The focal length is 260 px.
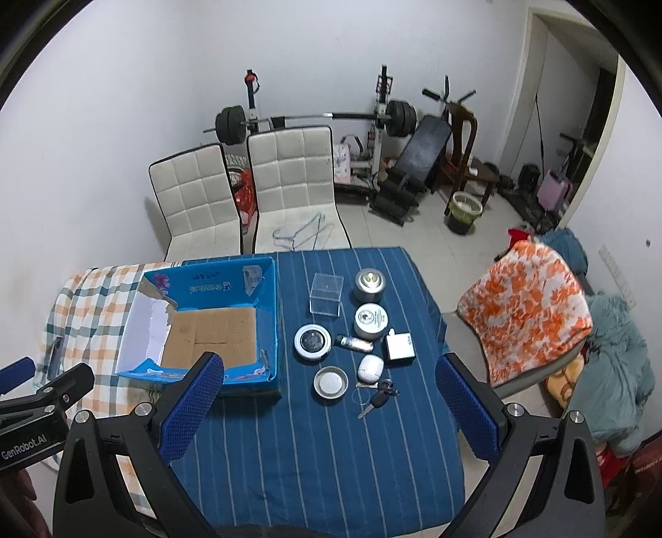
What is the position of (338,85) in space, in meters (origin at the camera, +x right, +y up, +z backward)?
(0.078, 1.532, -1.557)

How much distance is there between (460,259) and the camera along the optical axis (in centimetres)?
161.8

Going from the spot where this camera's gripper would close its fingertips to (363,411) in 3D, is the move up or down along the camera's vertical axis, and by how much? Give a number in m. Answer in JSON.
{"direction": "down", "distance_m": 0.185}

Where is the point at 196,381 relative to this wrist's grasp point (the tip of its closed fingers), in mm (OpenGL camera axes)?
(-54, -4, 41)

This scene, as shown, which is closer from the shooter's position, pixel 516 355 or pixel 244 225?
pixel 516 355

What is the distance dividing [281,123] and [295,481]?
2015 millimetres

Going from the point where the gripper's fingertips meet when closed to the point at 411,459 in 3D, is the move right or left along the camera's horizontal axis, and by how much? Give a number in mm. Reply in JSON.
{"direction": "right", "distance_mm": 139}

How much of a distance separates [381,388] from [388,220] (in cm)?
161.4

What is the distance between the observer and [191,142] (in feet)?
4.883

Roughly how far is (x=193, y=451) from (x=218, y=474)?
6.2cm

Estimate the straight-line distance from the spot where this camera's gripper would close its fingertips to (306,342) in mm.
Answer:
347

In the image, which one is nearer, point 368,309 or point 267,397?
point 267,397

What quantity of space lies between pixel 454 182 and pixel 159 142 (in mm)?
2137

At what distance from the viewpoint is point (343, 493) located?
12.00 inches

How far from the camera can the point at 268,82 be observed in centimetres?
146.4

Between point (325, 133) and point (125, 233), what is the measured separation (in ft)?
3.590

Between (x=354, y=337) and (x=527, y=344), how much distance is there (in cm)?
52.8

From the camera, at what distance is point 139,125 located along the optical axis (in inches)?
34.58

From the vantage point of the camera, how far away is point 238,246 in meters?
1.081

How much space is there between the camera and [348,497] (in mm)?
300

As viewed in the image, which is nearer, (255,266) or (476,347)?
(255,266)

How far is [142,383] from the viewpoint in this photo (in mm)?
401

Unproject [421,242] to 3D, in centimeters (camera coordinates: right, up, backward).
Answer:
(65.9, 28.2, -171.3)

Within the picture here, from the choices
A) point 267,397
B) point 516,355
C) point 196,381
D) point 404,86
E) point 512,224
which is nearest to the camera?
point 196,381

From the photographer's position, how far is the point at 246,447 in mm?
350

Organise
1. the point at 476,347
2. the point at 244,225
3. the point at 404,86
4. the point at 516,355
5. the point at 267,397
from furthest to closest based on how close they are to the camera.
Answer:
1. the point at 404,86
2. the point at 244,225
3. the point at 476,347
4. the point at 516,355
5. the point at 267,397

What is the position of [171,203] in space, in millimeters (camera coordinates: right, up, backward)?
(-801, 402, -1085)
